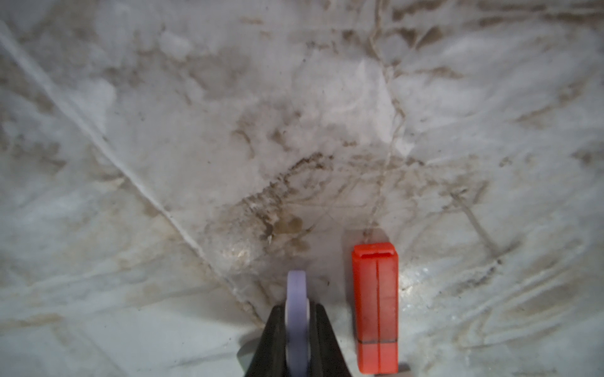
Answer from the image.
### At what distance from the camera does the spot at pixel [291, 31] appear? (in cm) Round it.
Estimated at 7cm.

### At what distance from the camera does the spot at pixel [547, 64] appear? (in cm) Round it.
Estimated at 7cm.

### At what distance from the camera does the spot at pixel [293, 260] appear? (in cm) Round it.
Estimated at 9cm.

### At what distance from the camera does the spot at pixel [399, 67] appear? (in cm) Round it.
Estimated at 7cm.

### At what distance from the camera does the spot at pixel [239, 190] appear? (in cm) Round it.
Estimated at 8cm.

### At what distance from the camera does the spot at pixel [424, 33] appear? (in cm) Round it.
Estimated at 7cm.

